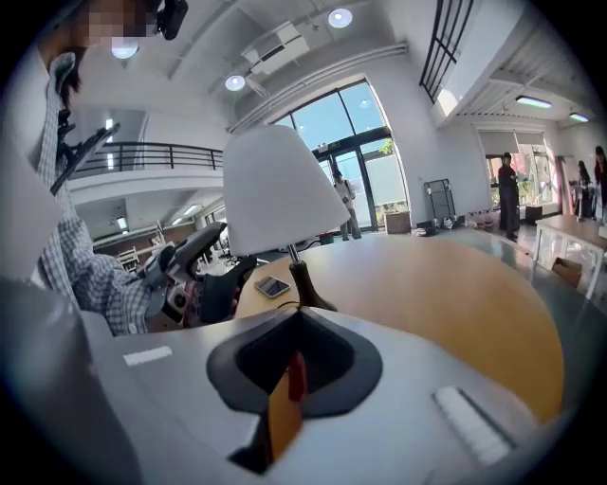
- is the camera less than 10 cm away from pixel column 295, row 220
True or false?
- False.
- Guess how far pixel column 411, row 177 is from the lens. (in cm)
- Roughly 259.8 cm.
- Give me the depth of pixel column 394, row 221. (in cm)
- Depth: 287.6 cm.
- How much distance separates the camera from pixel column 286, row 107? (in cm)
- 339.3 cm, roughly.
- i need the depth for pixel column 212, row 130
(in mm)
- 3446 mm or so.
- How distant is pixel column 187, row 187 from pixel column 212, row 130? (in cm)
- It comes to 229.2 cm.
